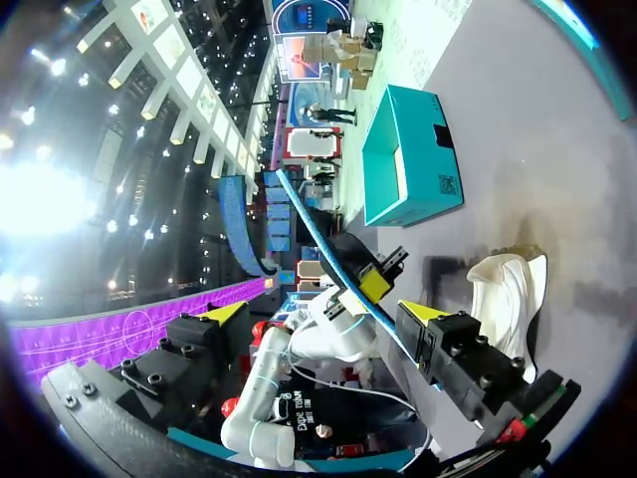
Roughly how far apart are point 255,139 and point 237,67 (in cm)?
369.4

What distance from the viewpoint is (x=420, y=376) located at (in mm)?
468

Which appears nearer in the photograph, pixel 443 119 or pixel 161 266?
pixel 443 119

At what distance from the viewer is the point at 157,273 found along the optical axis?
4.862 metres

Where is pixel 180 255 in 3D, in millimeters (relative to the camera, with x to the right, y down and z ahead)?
(-4771, 875, 5886)

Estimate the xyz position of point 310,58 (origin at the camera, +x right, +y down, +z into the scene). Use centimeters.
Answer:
(-25.6, -334.4, 313.1)

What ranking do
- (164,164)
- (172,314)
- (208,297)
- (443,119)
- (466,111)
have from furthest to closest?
(208,297)
(172,314)
(164,164)
(443,119)
(466,111)

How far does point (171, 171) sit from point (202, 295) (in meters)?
4.561

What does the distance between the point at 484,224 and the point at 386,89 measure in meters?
0.375

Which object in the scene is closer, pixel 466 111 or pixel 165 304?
pixel 466 111

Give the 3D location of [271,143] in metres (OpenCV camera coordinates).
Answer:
(-2.237, -3.685, 8.413)

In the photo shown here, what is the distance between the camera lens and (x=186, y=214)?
239.20 inches

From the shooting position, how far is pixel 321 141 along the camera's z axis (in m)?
7.677

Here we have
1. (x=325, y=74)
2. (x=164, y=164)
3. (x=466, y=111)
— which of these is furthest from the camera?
(x=325, y=74)

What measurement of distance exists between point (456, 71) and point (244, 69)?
10197mm

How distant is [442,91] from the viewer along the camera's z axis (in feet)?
1.248

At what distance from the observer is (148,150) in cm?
404.3

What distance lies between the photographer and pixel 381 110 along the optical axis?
50.7cm

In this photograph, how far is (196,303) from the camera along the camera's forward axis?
644.1 centimetres

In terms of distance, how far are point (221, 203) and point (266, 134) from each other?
3558mm

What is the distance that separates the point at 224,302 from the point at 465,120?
29.659 feet

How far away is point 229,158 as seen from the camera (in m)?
7.635
